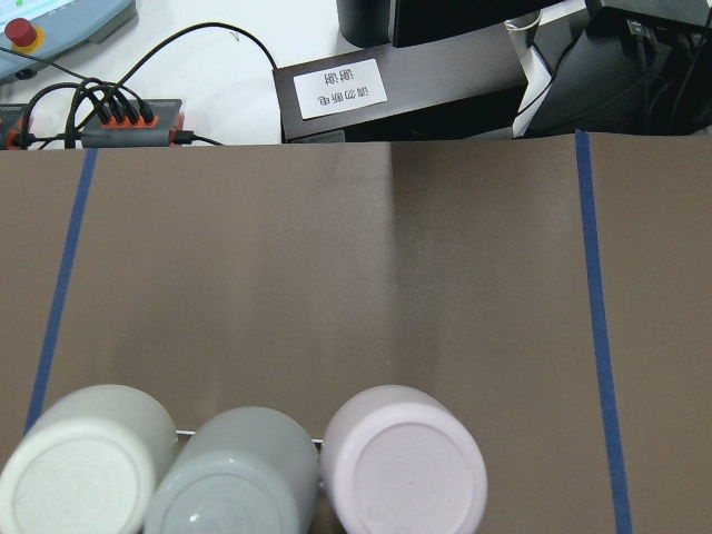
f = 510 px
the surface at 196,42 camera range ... 59.3 centimetres
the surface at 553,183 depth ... 39.6 centimetres
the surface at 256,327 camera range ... 37.5 centimetres
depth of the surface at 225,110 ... 56.0 centimetres
